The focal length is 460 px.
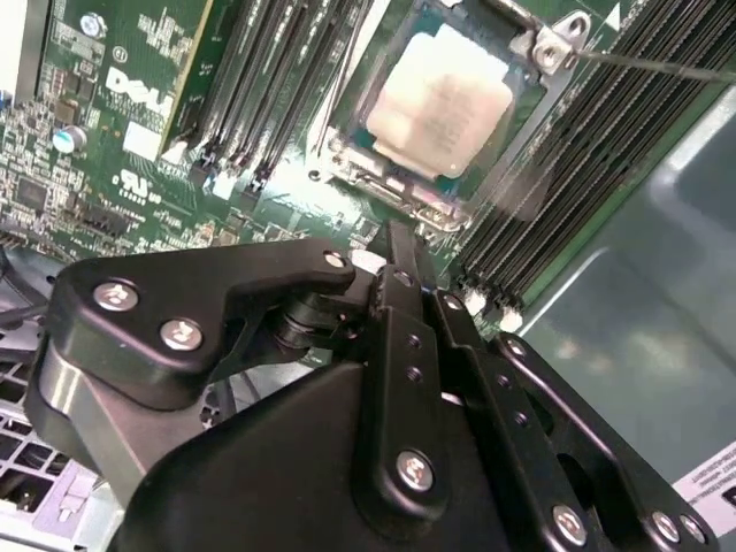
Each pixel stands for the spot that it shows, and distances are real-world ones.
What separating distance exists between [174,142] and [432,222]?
106 mm

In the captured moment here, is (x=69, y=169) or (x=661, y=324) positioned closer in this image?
(x=661, y=324)

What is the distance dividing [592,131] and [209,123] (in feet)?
0.49

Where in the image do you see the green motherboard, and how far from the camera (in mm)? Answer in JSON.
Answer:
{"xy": [46, 115], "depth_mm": 178}

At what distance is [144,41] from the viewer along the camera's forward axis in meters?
0.16

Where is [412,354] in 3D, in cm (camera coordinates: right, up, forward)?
(0.9, -1.6, 8.9)

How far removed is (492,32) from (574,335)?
123 millimetres

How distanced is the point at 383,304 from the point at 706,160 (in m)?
0.15

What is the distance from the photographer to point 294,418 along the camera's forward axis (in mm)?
71

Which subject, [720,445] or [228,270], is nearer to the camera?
[228,270]

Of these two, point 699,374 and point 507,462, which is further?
point 699,374

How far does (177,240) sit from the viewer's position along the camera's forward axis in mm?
206

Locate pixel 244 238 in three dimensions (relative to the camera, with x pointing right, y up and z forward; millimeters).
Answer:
(-55, 16, 205)

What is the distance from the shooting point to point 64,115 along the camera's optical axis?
0.572 feet

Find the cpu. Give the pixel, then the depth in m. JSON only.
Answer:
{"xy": [443, 104], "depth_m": 0.166}

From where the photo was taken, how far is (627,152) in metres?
0.18

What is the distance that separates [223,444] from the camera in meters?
0.06

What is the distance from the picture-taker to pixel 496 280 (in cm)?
21.0

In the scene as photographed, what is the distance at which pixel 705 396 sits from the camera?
13.1 cm
